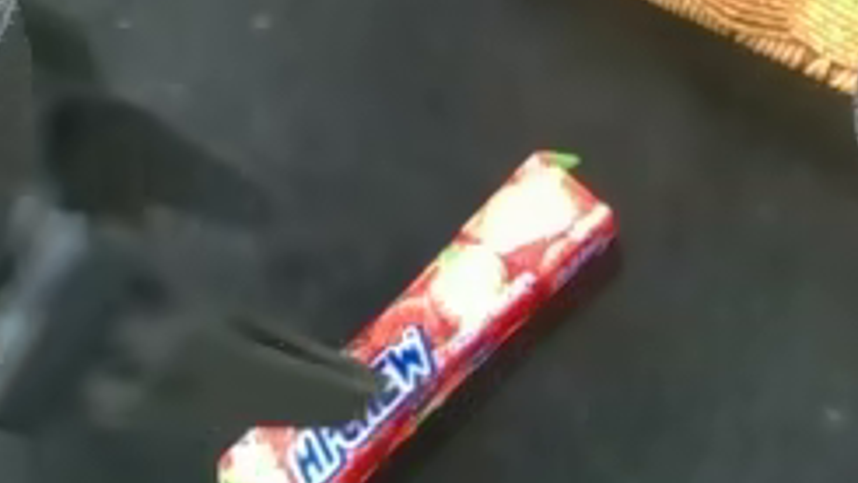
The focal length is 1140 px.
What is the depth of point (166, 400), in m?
0.227
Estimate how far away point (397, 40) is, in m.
0.373
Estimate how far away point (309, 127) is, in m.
0.367
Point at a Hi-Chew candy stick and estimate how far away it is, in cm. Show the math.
Pixel: (292, 467)
Opposite edges: (380, 315), (454, 389)
Apparent span = sqrt((454 - 380)**2 + (389 - 315)**2) = 105 px
True span ~ 2.8 cm
Depth = focal length * true span / apparent span = 1140 * 2.8 / 105 = 30.4 cm
